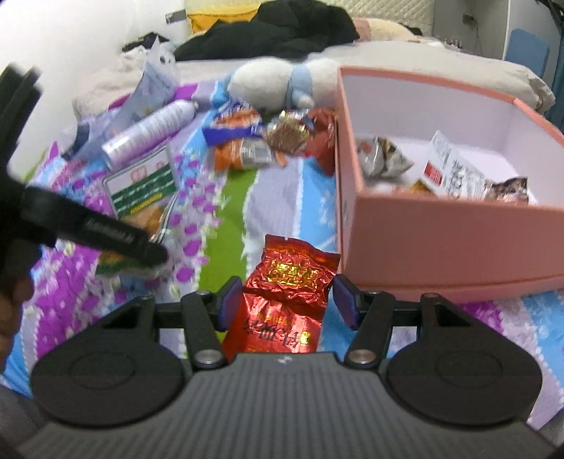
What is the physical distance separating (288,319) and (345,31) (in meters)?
0.948

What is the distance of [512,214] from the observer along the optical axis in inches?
4.57

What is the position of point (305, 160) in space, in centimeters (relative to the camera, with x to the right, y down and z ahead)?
(2.6, -8.1, 35.9)

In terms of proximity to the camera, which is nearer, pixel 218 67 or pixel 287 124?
pixel 287 124

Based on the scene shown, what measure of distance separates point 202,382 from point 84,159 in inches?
20.83

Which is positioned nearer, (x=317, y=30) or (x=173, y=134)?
(x=173, y=134)

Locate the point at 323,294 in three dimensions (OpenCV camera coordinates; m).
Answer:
(0.020, 0.042, 0.139)

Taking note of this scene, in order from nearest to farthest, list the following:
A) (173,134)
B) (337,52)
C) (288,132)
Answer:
(288,132) → (173,134) → (337,52)

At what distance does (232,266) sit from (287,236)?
0.214ft

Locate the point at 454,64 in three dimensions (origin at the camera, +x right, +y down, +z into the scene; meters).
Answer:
(0.524, -0.478, 0.586)

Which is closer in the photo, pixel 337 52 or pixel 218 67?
pixel 218 67

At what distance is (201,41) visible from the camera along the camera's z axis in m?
0.670

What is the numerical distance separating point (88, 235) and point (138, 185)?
124 mm

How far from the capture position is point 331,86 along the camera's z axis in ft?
1.328

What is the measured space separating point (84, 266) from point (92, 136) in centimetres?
31.3

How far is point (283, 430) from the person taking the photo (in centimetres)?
3.5

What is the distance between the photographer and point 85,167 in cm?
39.2

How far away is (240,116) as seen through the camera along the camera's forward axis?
38.9 cm

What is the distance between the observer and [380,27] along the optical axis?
0.898m

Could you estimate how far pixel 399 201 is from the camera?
125mm

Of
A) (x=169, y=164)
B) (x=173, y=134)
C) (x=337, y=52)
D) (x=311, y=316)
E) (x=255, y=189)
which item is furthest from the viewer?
(x=337, y=52)

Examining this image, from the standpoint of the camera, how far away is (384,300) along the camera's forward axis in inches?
3.42

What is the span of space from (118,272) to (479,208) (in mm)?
267
